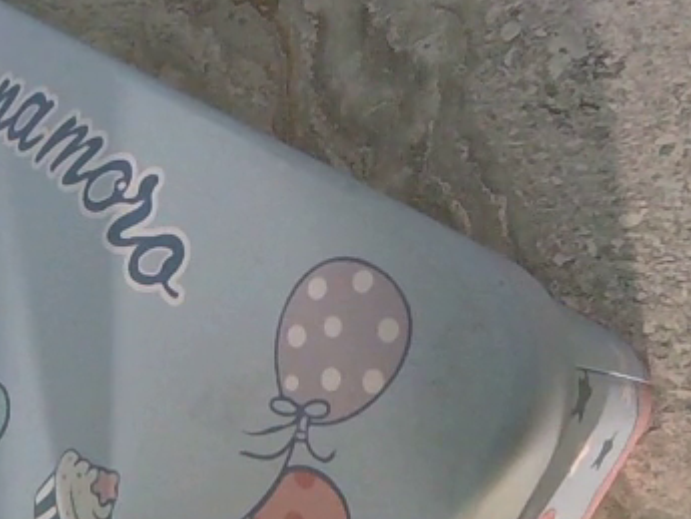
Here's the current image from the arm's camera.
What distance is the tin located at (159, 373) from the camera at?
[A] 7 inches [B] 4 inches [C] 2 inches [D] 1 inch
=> [B]
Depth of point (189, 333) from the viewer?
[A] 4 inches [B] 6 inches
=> [A]
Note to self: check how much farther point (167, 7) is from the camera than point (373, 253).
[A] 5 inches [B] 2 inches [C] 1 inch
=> [A]
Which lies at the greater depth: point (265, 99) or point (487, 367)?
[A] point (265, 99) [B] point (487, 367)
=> [A]
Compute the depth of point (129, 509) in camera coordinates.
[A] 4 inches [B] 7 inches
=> [A]
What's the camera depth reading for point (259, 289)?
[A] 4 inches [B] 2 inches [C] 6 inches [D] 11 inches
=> [A]
